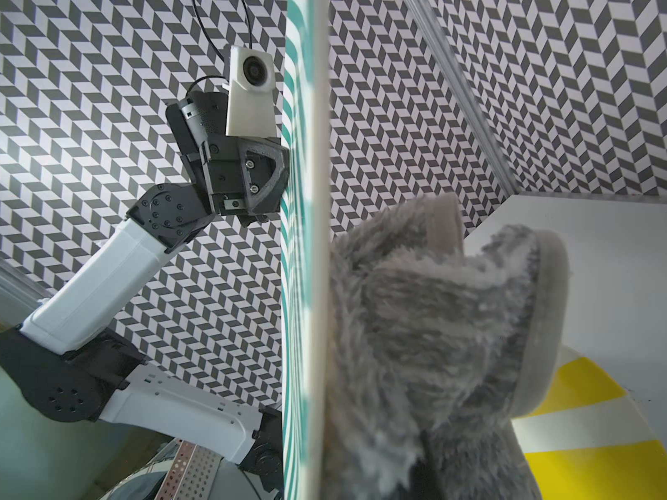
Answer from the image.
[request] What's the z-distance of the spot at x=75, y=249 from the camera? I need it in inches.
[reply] 25.8
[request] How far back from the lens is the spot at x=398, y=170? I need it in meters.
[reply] 0.701
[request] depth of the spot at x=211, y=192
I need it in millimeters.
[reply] 274
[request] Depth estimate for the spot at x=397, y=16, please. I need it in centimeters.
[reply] 60.8
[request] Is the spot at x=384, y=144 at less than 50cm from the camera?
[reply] nope
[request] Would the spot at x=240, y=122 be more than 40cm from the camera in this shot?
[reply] nope
